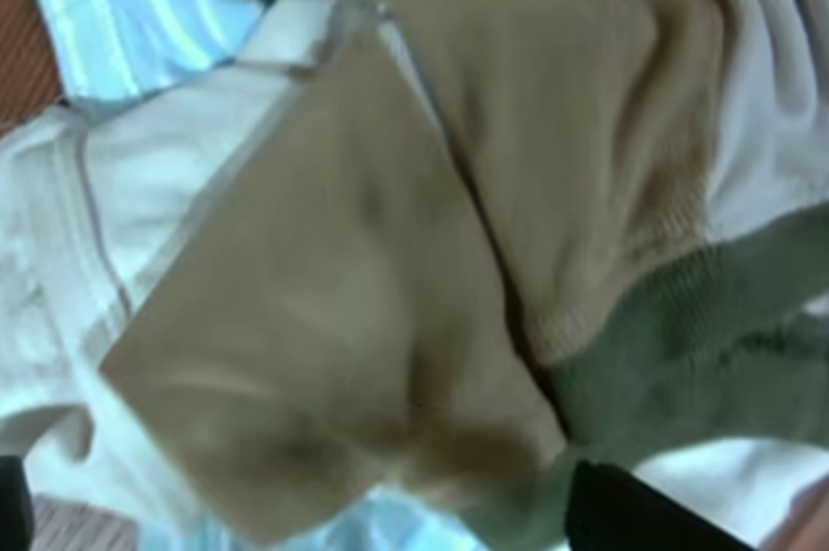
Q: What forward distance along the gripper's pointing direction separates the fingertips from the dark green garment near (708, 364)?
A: 0.8 in.
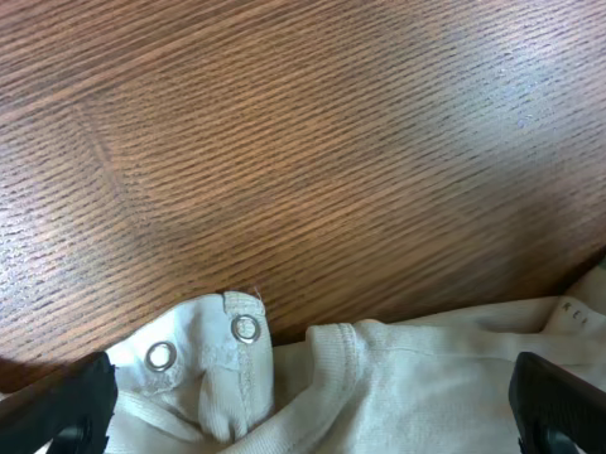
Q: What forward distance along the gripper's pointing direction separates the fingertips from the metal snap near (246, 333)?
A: 1.2 in.
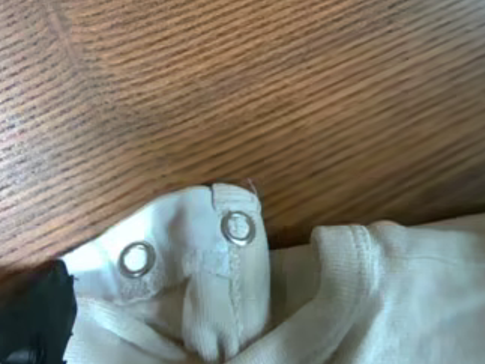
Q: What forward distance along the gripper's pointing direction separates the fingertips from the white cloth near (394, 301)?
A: 1.0 in.
